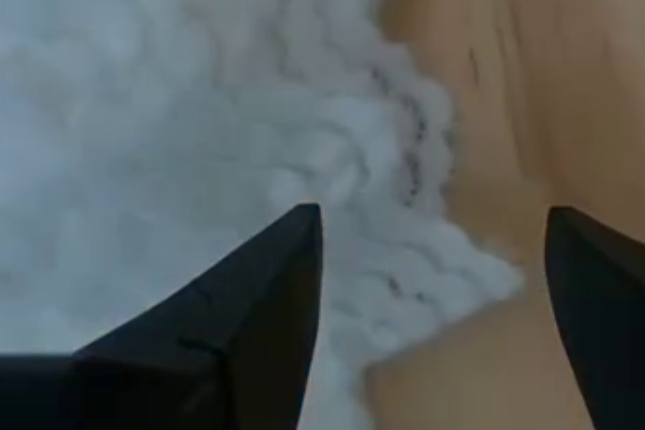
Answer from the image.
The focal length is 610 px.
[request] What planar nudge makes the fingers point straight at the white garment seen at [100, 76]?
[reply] Jog 3.1 inches left and 0.8 inches up.
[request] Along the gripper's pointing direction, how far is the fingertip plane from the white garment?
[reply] 1.6 inches more.
